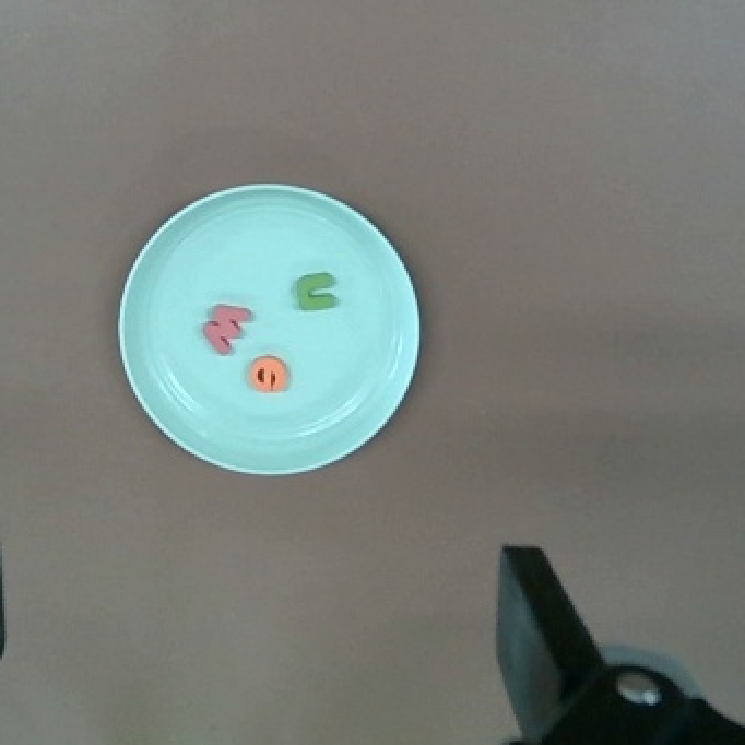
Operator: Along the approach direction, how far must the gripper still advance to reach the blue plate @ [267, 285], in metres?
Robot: 0.41
